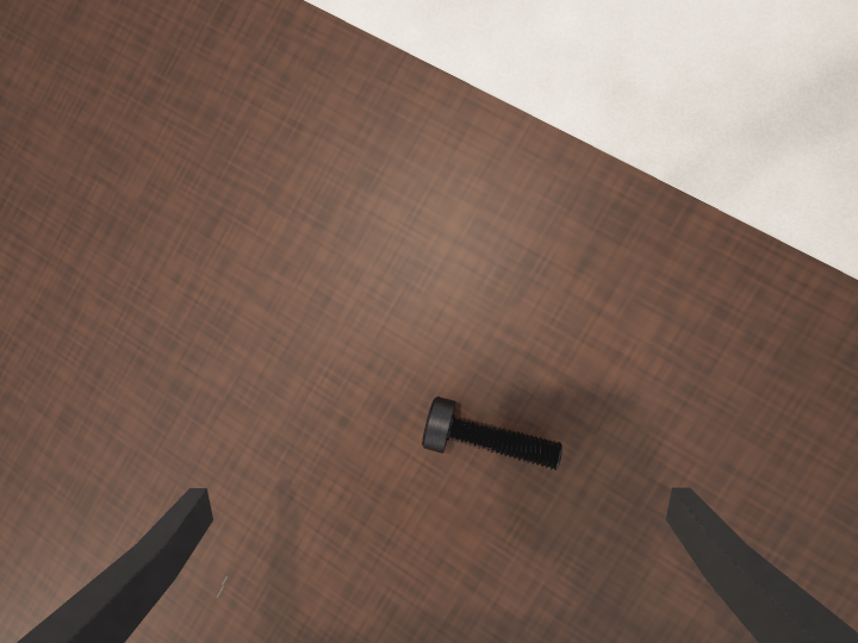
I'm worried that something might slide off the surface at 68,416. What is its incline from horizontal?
0°

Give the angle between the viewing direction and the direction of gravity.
8°

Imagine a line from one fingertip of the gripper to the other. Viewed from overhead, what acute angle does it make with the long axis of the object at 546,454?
14°

